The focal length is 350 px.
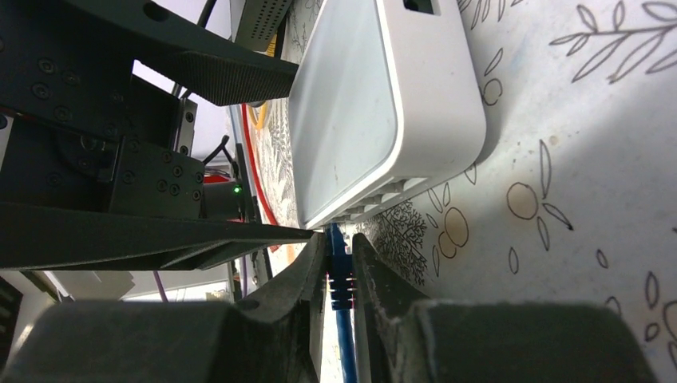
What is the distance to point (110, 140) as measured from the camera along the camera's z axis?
15.1cm

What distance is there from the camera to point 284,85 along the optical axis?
0.170 m

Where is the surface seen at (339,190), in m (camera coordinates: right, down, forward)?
(-0.001, -0.002, 0.106)

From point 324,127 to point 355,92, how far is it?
1.14 inches

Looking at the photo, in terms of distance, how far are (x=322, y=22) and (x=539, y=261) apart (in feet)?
0.321

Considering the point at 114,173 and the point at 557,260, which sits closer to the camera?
the point at 557,260

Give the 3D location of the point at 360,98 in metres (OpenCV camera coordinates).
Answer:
(0.005, -0.025, 0.089)

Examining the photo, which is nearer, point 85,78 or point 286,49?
point 85,78

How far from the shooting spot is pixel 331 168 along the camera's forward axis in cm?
11.3

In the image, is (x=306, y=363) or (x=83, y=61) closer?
(x=306, y=363)

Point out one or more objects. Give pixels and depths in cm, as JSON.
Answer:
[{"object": "blue plug", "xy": [338, 267], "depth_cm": 13.6}]

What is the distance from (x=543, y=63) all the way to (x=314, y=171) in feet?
0.278

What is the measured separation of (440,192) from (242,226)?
0.083m

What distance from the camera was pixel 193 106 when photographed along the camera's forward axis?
200 mm

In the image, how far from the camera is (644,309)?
0.056 metres

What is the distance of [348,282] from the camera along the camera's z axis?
13.6cm

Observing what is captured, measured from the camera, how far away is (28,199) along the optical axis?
0.135m

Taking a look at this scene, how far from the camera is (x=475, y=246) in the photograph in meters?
0.092
